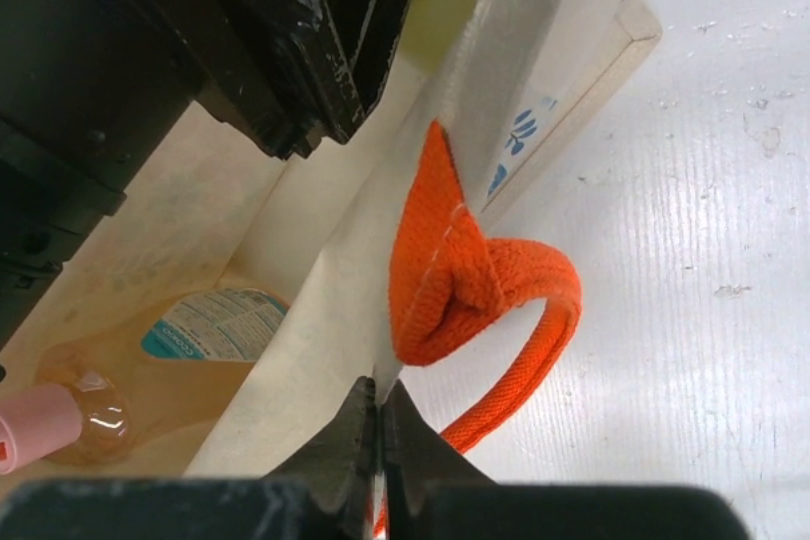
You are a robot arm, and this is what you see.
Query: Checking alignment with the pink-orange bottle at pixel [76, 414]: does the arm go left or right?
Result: left
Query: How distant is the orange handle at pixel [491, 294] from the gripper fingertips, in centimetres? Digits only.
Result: 4.5
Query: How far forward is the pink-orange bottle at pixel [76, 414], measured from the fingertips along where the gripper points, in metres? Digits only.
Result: 0.033
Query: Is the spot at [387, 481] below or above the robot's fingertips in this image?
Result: below
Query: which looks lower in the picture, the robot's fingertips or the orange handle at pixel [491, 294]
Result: the robot's fingertips
